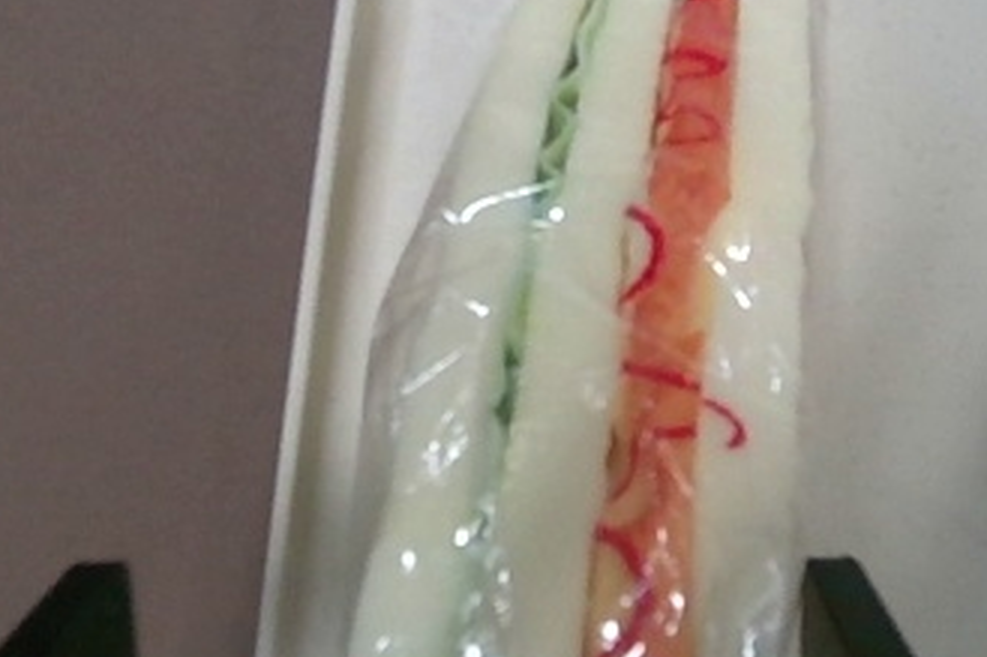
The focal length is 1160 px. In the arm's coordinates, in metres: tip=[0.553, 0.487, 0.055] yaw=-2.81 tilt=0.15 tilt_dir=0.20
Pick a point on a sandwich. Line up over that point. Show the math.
Sandwich: pixel (583, 445)
Where the gripper would land: (477, 572)
Gap right in the picture ≈ 0.015 m
Gap up in the picture ≈ 0.021 m
Picture right, in the arm's axes = (cos(yaw), sin(yaw)) = (cos(-2.81), sin(-2.81)) = (-0.946, -0.326)
Picture up, in the arm's axes = (-sin(yaw), cos(yaw)) = (0.326, -0.946)
Move = gap right × picture right + gap up × picture up = 0.015 × (-0.946, -0.326) + 0.021 × (0.326, -0.946) = (-0.007, -0.025) m
Goal = tip + move = (0.553, 0.487) + (-0.007, -0.025) = (0.546, 0.462) m
Length of the move = √((-0.007)² + (-0.025)²) = 0.026 m
Lined up before the move (within 0.02 m)? 0.026 ≥ 0.02, so no
